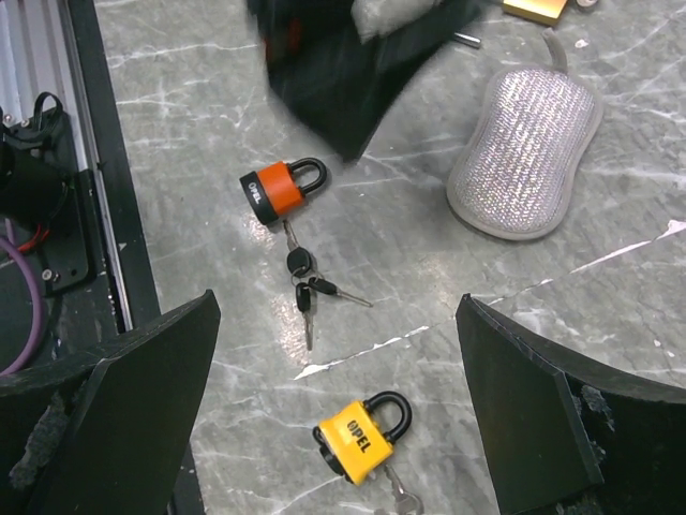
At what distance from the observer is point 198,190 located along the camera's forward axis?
397 mm

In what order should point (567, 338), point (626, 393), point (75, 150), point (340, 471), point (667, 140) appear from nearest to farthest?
1. point (626, 393)
2. point (340, 471)
3. point (567, 338)
4. point (667, 140)
5. point (75, 150)

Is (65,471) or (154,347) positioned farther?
(154,347)

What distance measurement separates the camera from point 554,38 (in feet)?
1.108

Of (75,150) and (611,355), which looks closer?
(611,355)

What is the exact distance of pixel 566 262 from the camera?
32.4cm

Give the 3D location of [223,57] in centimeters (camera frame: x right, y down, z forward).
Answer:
(-13.1, -20.3, 43.1)

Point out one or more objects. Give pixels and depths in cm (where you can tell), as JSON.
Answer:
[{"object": "key", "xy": [402, 498], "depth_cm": 30.2}, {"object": "brass padlock", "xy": [536, 10]}, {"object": "yellow padlock", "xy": [362, 433], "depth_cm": 29.3}, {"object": "orange padlock", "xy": [281, 185], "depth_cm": 35.8}]

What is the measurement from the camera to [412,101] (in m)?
0.381

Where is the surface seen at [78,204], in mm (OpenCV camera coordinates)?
(-264, -49, 406)

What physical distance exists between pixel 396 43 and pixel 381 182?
0.614 ft

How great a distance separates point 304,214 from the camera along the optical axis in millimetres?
372

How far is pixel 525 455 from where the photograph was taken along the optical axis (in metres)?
0.090

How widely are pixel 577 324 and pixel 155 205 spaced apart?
0.379m

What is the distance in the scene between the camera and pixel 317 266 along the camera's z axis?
0.357m

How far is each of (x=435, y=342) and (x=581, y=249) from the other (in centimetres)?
13.4

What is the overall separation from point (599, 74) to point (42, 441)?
43.2cm

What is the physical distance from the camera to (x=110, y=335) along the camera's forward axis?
1.225 ft
